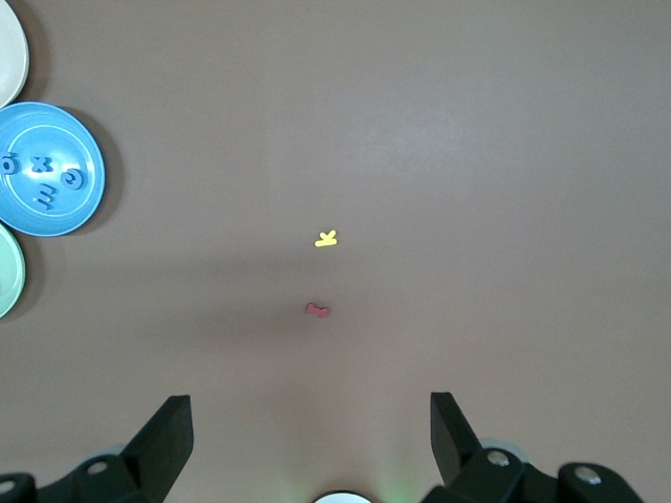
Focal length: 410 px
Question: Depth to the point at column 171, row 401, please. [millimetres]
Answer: Approximately 140 millimetres.

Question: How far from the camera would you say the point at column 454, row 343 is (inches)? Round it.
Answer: Approximately 26 inches.

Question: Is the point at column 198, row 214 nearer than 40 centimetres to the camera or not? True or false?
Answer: False.

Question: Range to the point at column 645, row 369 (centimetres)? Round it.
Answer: Approximately 65 centimetres.

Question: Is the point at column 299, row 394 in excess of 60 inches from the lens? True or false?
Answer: False.

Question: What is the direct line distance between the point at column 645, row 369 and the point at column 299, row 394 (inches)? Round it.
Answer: Approximately 22 inches.

